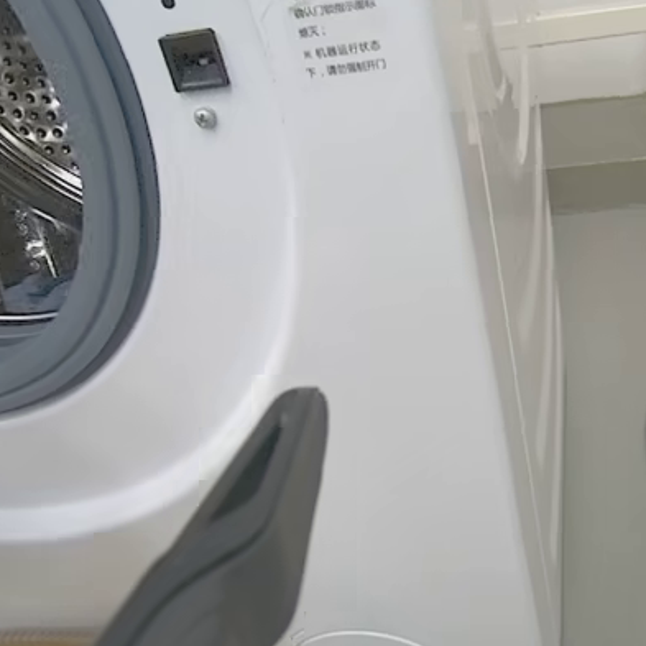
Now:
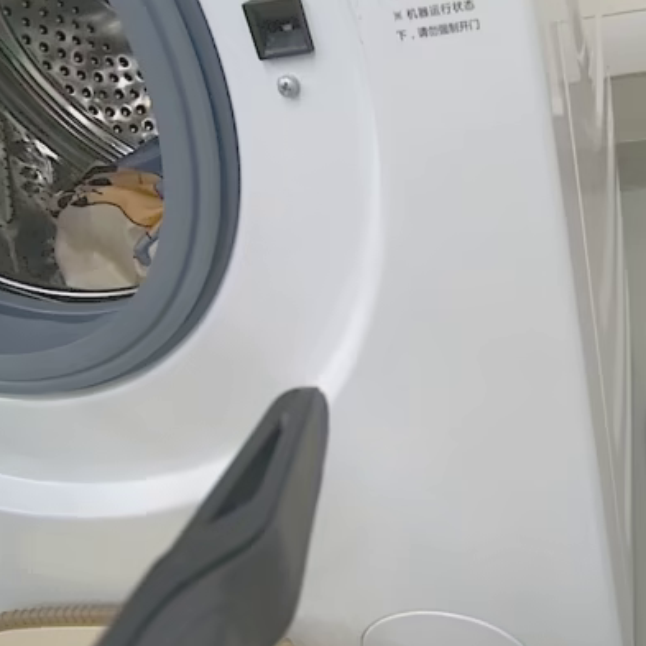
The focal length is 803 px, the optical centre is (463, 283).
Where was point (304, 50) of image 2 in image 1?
[220, 83]
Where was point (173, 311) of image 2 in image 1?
[94, 334]
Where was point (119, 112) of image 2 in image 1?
[50, 133]
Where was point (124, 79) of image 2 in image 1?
[54, 101]
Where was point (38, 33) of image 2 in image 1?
out of view
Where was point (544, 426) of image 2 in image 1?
[459, 447]
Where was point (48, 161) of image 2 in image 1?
out of view
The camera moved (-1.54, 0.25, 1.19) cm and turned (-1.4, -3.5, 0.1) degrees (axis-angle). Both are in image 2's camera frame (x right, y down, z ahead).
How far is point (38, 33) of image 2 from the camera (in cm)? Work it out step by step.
Match in image 1: out of view, so can't triangulate
Estimated depth ≈ 69.5 cm
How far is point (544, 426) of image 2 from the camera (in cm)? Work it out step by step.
Match in image 1: (459, 447)
Lens distortion: small
With the camera's turn undone = (459, 447) rotated by (1.4, 3.5, -0.1) degrees = (508, 427)
Parallax in x = 508 - 544 = -36 px
Pixels from centre = 508 - 463 = 45 px
Depth = (focal length · move right - pixels from centre · move ahead) / parallax = (803 · (-1.54) - 45 · 1.19) / (-36) = (-1236.62 - 53.55) / (-36) = -1290.17 / (-36) = 35.8 cm
